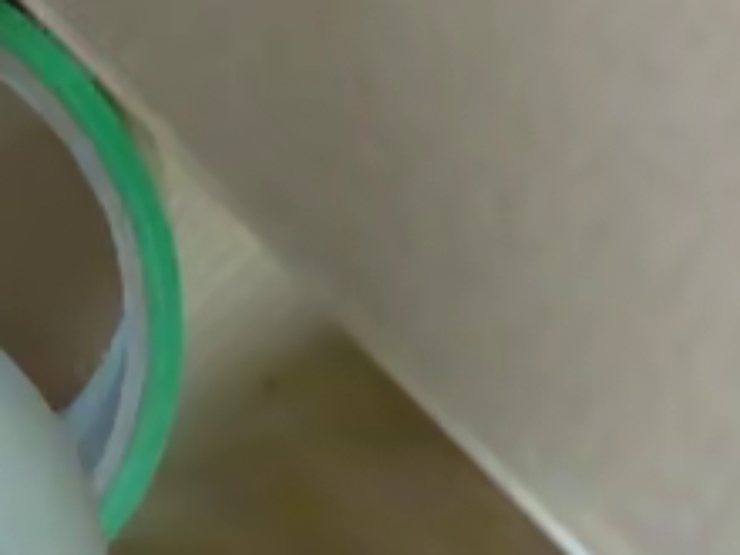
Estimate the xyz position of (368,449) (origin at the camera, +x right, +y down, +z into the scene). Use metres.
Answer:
(-0.001, 0.029, 0.191)

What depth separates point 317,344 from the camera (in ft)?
0.610

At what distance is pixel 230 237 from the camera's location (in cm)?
17.9

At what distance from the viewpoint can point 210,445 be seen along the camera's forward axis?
0.608 ft

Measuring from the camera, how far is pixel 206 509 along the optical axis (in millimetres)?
188

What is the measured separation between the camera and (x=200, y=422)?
0.184m

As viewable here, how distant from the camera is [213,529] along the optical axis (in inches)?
7.44

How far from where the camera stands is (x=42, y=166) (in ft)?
0.552

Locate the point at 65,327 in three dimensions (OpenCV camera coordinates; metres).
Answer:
(-0.050, 0.008, 0.174)

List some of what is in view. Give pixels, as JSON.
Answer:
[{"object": "green-edged tape roll", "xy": [149, 277]}]

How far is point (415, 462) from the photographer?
0.193 m
